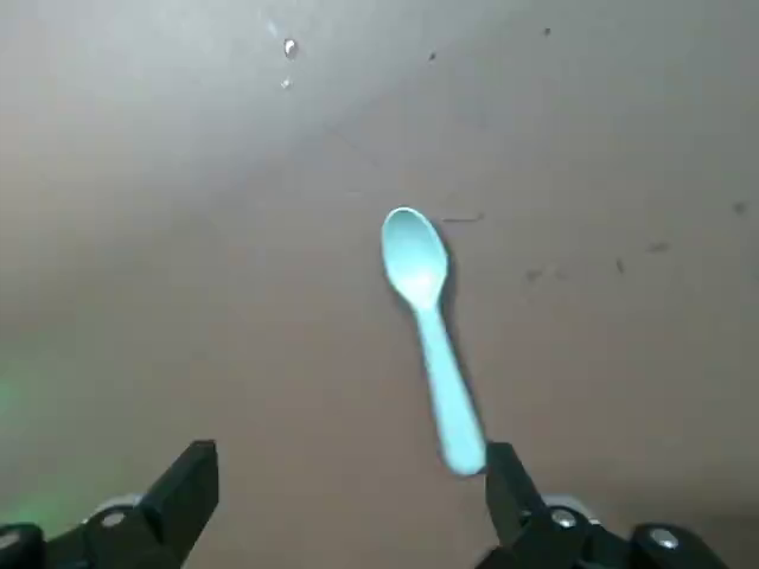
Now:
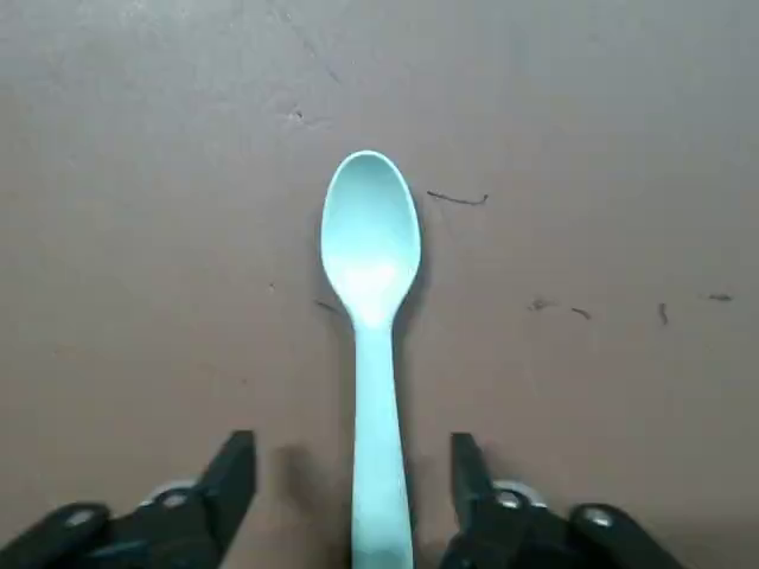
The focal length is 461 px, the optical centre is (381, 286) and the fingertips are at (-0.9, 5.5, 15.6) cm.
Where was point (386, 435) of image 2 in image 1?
[453, 380]
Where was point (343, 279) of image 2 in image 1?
[402, 284]
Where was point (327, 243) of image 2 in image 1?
[389, 265]
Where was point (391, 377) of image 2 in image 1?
[445, 343]
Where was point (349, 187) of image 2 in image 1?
[395, 232]
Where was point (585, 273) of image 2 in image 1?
[557, 248]
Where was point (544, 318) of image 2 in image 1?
[538, 283]
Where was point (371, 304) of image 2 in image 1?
[421, 296]
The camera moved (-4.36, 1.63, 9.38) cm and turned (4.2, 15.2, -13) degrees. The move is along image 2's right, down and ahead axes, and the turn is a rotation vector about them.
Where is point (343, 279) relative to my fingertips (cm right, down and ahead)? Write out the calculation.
Match in image 1: (402, 284)
Lens distortion: small
Corrected for the turn = (402, 284) rotated by (-4.2, -15.2, 13) degrees = (275, 309)
Shift in x = 275 - 343 = -68 px
Pixels from centre = 275 - 381 = -106 px
Depth = (focal length · move right - pixels from centre · move ahead) / shift = (461 · (-4.36) - (-106) · 9.38) / (-68) = (-2009.96 - (-994.28)) / (-68) = -1015.68 / (-68) = 14.9 cm
Right of the camera = (x - centre x) · depth / focal length = (343 - 381) · 14.9 / 461 = -1.2 cm
Down from the camera = (y - centre y) · depth / focal length = (279 - 286) · 14.9 / 461 = -0.2 cm
From the fingertips = (right, down, depth) - fingertips = (-1.2, -0.2, 14.9) - (-0.9, 5.5, 15.6) = (-0.3, -5.7, -0.7) cm
If I closed now, would that point be between the fingertips? no
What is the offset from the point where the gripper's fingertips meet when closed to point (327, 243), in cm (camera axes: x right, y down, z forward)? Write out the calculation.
Match in image 1: (389, 265)
Lens distortion: small
Corrected for the turn = (389, 265) rotated by (-4.2, -15.2, 13) degrees = (266, 287)
Shift in x = 266 - 327 = -61 px
Pixels from centre = 266 - 381 = -115 px
Depth = (focal length · move right - pixels from centre · move ahead) / shift = (461 · (-4.36) - (-115) · 9.38) / (-61) = (-2009.96 - (-1078.7)) / (-61) = -931.26 / (-61) = 15.3 cm
Right of the camera = (x - centre x) · depth / focal length = (327 - 381) · 15.3 / 461 = -1.8 cm
Down from the camera = (y - centre y) · depth / focal length = (243 - 286) · 15.3 / 461 = -1.4 cm
From the fingertips = (right, down, depth) - fingertips = (-1.8, -1.4, 15.3) - (-0.9, 5.5, 15.6) = (-0.9, -6.9, -0.3) cm
If I closed now, would that point be between the fingertips? no
